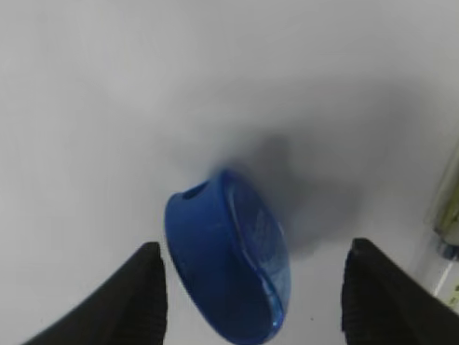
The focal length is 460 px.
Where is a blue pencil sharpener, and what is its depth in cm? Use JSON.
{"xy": [226, 242], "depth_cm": 10.5}
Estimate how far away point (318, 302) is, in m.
0.149
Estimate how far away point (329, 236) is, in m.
0.139
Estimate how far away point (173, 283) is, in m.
0.150
